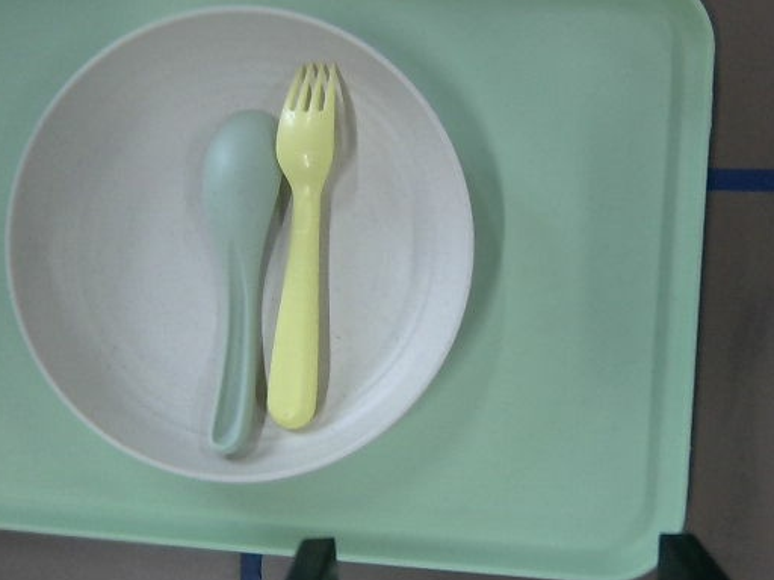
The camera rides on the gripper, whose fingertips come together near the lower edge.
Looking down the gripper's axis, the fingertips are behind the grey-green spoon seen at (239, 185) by fifteen centimetres.
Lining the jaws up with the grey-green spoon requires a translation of ten centimetres to the left and ten centimetres up.
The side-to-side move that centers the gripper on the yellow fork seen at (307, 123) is seven centimetres to the left.
